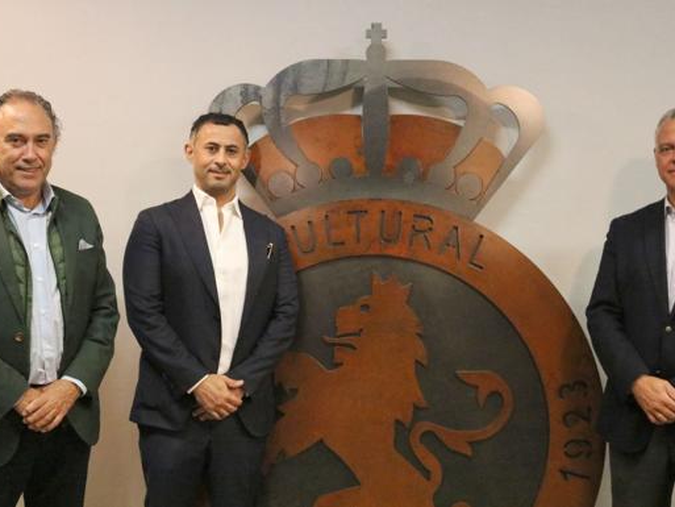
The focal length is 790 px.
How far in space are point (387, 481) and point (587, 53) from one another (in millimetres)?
1613

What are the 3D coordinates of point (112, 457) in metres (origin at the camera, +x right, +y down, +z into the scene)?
(-0.80, 0.73, 2.80)

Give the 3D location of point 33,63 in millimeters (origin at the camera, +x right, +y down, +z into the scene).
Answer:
(-1057, -659, 2731)

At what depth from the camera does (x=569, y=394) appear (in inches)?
103

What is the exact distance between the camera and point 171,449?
219cm

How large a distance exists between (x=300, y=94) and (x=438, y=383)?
1.07m

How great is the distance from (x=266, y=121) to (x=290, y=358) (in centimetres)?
79

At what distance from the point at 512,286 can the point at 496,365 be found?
0.27 meters

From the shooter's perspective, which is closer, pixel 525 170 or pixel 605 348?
pixel 605 348

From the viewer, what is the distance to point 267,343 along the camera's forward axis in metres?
2.27

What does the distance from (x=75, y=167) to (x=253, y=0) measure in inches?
33.5

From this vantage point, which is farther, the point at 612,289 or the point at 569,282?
the point at 569,282

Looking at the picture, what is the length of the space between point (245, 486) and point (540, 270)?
3.91 feet

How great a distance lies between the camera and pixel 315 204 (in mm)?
2636

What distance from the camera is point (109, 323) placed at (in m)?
2.15

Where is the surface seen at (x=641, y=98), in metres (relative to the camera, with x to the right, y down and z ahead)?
(1.06, -0.54, 2.75)

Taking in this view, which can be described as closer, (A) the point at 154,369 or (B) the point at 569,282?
(A) the point at 154,369

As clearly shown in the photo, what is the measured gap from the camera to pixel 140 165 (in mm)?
2752

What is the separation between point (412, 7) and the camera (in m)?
2.74

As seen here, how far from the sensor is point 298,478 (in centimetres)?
260

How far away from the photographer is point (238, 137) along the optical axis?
7.63 feet
